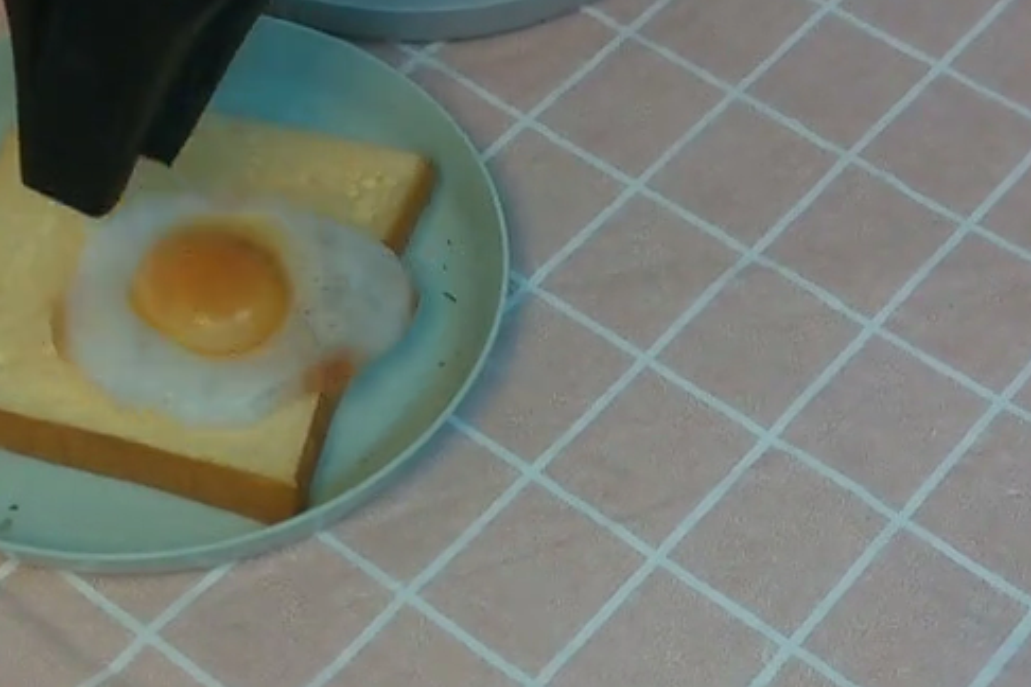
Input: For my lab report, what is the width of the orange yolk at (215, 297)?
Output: 0.039 m
